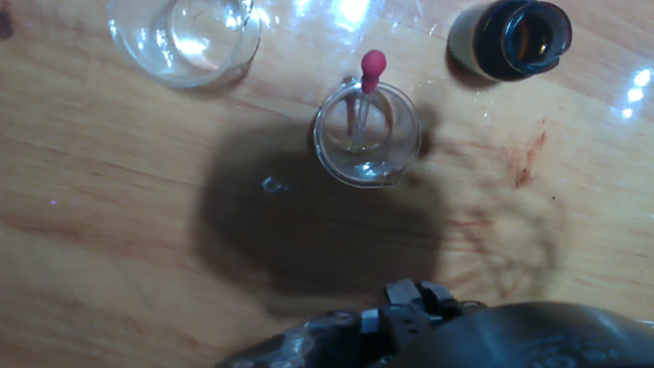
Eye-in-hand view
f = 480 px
From where this photo was taken, how far away is the dropper? In cm, please. -> 29.9
Not the pixel distance, the real one: how far is point x=393, y=186 from point x=351, y=290? In cm, please. -> 10.5
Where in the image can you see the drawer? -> Not in view.
Compute the depth of point x=246, y=56 in camera coordinates. In cm, please. -> 38.8
